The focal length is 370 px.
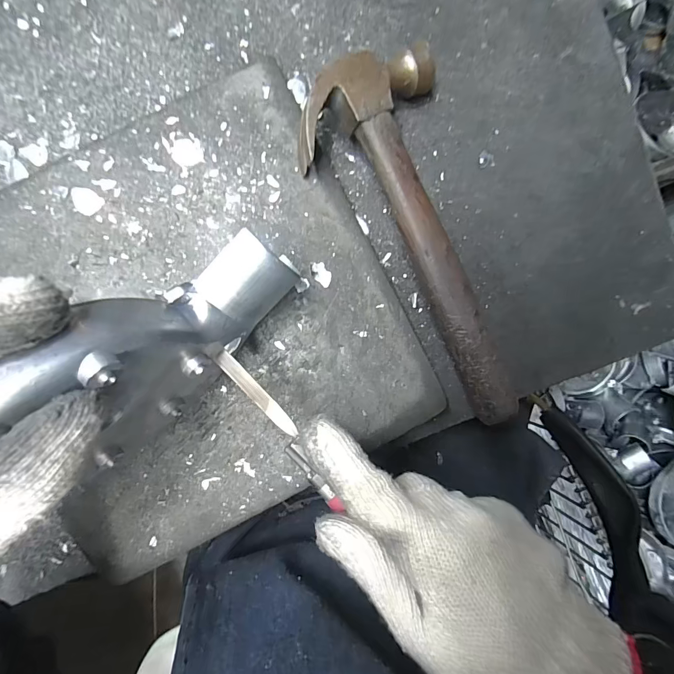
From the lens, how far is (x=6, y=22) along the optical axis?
29.1 centimetres

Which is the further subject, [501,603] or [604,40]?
[604,40]

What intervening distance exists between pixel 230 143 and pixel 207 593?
1.020 ft

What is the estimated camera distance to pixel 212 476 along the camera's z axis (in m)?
0.28

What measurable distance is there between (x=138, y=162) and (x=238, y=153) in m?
0.07

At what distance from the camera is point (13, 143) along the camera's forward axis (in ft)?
0.97

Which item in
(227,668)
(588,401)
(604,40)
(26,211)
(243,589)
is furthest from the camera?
(588,401)

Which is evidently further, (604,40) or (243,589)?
(604,40)

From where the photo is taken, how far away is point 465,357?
28.8cm

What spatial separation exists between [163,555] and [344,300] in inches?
9.34

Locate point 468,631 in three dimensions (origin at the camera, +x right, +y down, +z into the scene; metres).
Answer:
(0.056, 0.126, 0.160)

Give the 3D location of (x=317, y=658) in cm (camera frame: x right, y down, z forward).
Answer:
(-0.9, 15.0, 17.5)

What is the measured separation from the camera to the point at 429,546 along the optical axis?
17.3 centimetres

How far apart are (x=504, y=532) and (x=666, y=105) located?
1.09m

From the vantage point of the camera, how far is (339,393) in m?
0.29

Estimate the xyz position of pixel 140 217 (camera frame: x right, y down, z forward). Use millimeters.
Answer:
(-144, -87, 272)

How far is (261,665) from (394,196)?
0.29 m

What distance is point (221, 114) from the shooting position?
10.65 inches

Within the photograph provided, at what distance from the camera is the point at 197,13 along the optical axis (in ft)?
0.97

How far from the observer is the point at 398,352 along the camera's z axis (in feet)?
0.94

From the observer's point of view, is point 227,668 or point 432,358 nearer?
point 227,668

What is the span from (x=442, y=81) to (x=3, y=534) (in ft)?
1.27

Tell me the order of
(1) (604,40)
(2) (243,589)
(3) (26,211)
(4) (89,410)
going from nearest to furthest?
(4) (89,410)
(2) (243,589)
(3) (26,211)
(1) (604,40)
